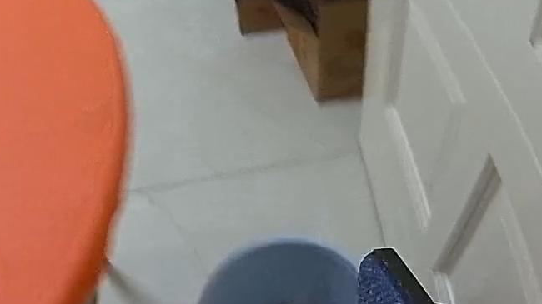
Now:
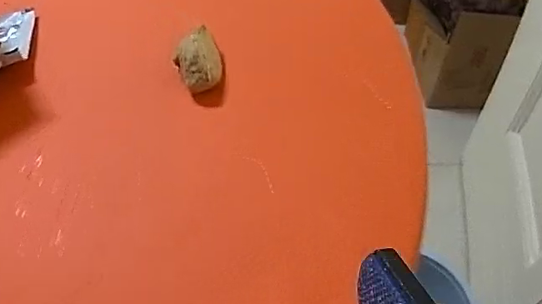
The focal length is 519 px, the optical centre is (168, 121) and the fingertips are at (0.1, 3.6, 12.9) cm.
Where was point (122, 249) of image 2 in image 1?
out of view
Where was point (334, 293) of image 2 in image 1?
[50, 281]
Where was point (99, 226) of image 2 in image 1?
out of view
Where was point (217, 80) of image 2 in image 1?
out of view
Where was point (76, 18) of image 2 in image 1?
out of view
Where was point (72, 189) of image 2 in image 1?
out of view
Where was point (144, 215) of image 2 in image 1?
out of view
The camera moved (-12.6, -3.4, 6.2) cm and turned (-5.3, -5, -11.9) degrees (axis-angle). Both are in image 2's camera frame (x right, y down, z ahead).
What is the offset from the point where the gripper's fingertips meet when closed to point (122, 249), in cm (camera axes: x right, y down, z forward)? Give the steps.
Match in image 1: out of view, so can't triangulate
Depth by eye ~ 22.4 cm
Right of the camera ~ -2.1 cm
Down from the camera ~ 5.7 cm
Offset = (right, down, depth) - fingertips = (-2.1, 5.7, 22.4) - (0.1, 3.6, 12.9) = (-2.2, 2.1, 9.5) cm
Between the fingers? no
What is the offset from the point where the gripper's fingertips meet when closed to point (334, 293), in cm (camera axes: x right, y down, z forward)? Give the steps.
Match in image 1: (50, 281)
Lens distortion: too large to triangulate
Depth by eye ~ 19.5 cm
Right of the camera ~ 6.7 cm
Down from the camera ~ 7.0 cm
Offset = (right, down, depth) - fingertips = (6.7, 7.0, 19.5) - (0.1, 3.6, 12.9) = (6.6, 3.4, 6.6) cm
Between the fingers? no
